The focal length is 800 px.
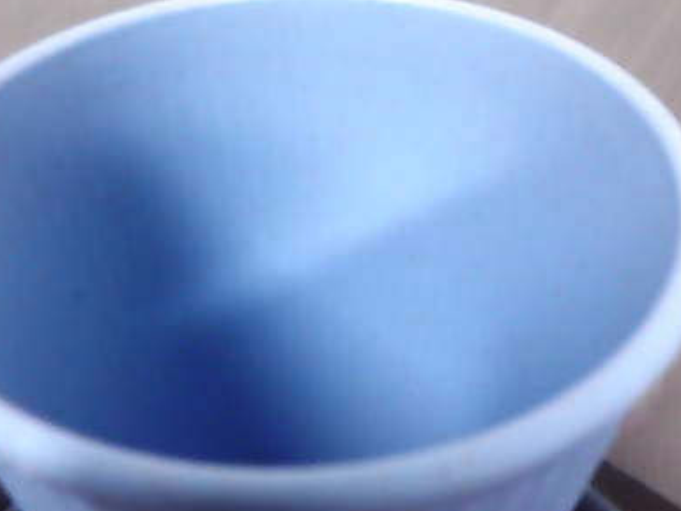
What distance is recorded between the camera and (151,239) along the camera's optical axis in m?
0.116

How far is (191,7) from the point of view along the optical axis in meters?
0.104

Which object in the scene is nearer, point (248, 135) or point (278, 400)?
point (248, 135)

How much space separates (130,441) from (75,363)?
0.069ft

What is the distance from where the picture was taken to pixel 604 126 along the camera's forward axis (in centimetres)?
9.0

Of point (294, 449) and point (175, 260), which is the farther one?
point (294, 449)

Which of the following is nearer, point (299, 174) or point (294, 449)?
point (299, 174)

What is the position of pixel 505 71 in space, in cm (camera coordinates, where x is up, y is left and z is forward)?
(2.3, -2.0, 10.1)

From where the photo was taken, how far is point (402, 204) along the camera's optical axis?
11.8cm

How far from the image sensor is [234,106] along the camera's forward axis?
11.2 cm

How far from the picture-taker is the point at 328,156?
0.386 ft

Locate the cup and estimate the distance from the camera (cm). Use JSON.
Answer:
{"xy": [292, 320], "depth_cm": 13.2}

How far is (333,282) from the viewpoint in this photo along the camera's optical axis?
0.128 metres

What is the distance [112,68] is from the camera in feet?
0.334

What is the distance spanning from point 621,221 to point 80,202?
0.066 metres

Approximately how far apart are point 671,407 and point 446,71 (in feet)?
0.587

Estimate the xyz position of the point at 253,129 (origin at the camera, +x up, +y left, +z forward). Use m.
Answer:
(0.018, 0.012, 0.115)

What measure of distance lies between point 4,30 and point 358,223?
0.283 metres
